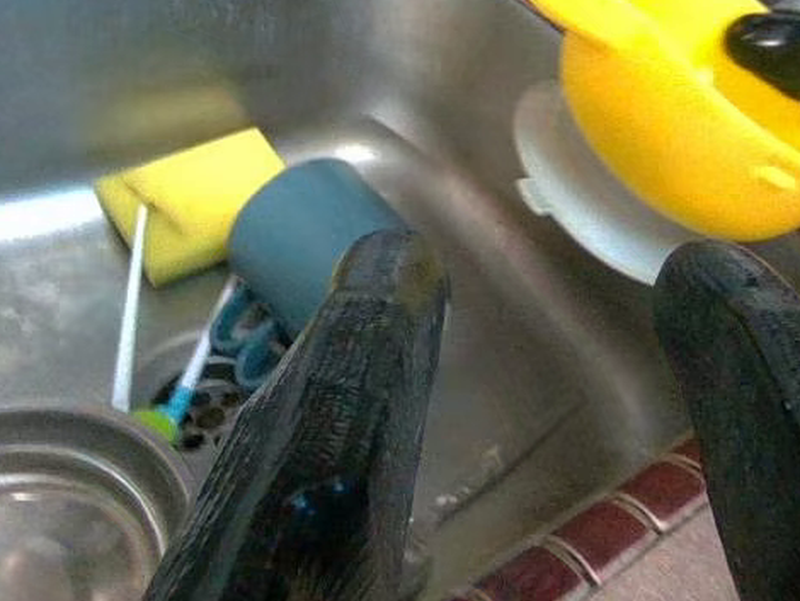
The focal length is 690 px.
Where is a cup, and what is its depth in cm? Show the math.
Pixel: (302, 247)
Edges: (252, 289), (359, 177)
Size in the image = √((359 − 252)² + (289 − 177)²) = 155 px
Physical size ≈ 7.6 cm
Distance from the camera = focal length × physical size ÷ size in the image = 690 × 7.6 ÷ 155 = 33.8 cm
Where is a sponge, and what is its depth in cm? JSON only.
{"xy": [189, 194], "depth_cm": 36.0}
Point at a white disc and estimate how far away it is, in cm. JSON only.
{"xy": [591, 208], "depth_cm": 23.1}
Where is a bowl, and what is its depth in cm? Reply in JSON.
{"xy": [681, 104], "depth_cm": 19.4}
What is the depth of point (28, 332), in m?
0.315
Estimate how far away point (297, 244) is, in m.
0.318
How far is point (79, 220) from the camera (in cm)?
35.4
